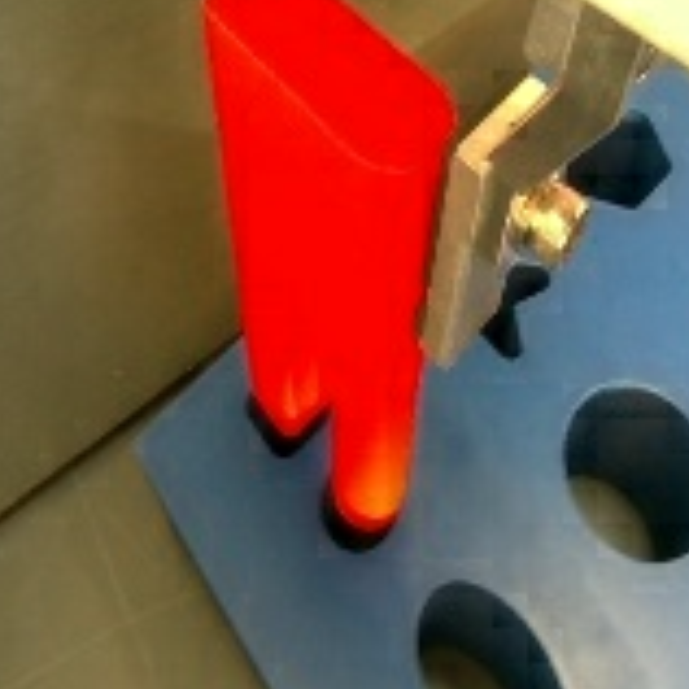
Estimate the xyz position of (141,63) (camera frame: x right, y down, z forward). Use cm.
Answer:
(-7.6, -7.9, 25.1)

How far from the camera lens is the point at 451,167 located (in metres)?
0.114

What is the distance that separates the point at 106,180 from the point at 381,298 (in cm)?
16.2

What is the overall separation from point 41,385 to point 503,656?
0.177 metres

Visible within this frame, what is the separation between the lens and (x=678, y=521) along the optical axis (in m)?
0.224

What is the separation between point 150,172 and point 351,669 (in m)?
0.157

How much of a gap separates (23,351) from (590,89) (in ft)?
0.685

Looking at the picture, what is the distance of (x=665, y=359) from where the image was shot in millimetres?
218

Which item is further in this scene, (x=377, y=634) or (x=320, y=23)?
(x=377, y=634)

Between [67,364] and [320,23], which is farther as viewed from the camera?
[67,364]

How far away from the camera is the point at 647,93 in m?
0.269

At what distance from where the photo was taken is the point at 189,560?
0.245m

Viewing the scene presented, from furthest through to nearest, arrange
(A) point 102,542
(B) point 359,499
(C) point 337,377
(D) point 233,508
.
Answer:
(A) point 102,542, (D) point 233,508, (B) point 359,499, (C) point 337,377

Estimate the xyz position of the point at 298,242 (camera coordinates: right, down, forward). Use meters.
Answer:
(-0.009, -0.015, 0.137)

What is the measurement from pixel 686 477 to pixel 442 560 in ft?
0.273

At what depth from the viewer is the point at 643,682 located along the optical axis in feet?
0.584

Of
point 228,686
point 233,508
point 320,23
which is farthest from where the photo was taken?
point 228,686

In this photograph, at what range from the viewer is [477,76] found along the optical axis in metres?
0.316

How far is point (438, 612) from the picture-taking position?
0.204m

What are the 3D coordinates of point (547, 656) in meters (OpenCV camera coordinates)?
(0.053, 0.062, 0.182)

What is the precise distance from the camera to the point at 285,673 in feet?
0.590

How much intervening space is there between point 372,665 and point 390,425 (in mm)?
57
